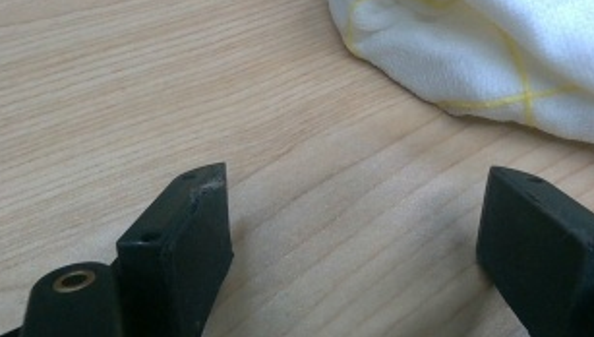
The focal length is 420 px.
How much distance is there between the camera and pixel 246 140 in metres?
0.122

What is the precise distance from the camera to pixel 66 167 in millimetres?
120

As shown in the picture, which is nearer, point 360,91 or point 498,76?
point 498,76

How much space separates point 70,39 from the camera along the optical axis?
0.146m

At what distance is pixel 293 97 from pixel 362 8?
33 mm

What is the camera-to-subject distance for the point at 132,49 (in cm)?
14.2

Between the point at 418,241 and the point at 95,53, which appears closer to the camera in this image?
the point at 418,241

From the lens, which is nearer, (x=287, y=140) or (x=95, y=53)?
(x=287, y=140)

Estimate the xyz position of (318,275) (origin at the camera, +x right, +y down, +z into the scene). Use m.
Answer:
(0.005, 0.026, 0.101)

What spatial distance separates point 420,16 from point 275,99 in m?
0.048

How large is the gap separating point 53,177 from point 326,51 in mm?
89

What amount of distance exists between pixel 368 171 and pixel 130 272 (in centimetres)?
7.0

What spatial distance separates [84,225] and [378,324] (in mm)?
79

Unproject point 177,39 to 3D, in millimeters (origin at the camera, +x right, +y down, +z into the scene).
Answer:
(-40, -43, 144)

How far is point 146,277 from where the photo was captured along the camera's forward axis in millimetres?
63

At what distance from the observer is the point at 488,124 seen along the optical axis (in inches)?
4.78

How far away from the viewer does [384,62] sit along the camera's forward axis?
129mm

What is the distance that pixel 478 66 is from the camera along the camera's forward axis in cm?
11.1

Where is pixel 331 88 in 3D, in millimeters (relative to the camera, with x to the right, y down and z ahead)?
(11, -25, 131)

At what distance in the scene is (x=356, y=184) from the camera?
0.113 m
